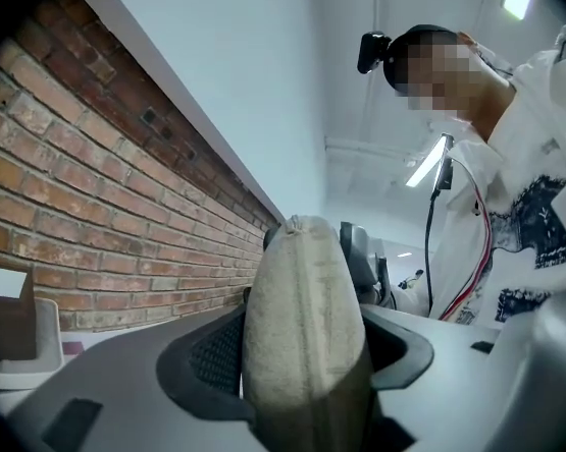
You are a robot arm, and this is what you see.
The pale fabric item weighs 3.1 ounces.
[request] Which is farther away in this picture, the spot located at (302, 354) or the spot at pixel (423, 173)? Tell me briefly.
[reply] the spot at pixel (423, 173)
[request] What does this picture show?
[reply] A gripper is around a pale fabric item near a brick wall, while a person wearing a head-mounted device and cables stands on the right.
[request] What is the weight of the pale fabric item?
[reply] 3.1 ounces
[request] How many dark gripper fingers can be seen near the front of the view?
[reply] Two
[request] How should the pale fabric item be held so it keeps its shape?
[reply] Gently, without squeezing hard
